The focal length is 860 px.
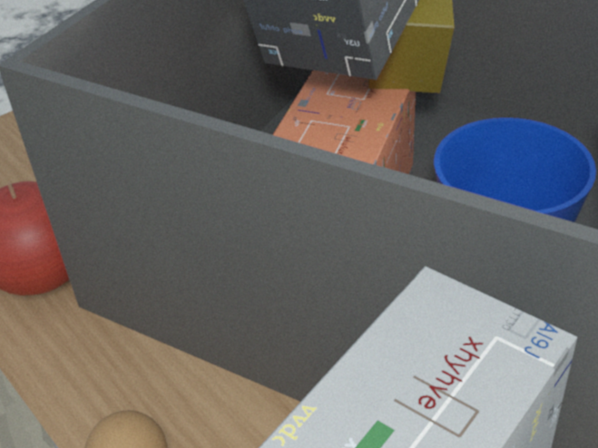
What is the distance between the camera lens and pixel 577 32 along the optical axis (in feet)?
1.864

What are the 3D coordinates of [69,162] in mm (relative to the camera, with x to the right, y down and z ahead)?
(-115, -31, 432)

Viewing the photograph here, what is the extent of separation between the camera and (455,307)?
28.8 cm

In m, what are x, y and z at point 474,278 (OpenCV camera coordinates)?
(0.069, 0.022, 0.337)

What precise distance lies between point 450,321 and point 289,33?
236 millimetres

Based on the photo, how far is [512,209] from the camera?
312mm

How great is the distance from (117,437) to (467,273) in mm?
185

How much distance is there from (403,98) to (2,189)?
250 mm

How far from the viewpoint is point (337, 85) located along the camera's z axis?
1.803 feet

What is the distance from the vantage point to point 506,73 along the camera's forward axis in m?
0.614

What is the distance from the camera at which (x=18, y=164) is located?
637mm

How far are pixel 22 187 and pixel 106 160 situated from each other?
121 millimetres

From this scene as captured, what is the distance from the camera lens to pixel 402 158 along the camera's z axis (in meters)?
0.563

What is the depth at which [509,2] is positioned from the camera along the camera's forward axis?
0.580 meters

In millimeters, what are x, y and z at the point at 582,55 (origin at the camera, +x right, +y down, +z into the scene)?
(192, -114, 577)

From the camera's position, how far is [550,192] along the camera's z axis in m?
0.516
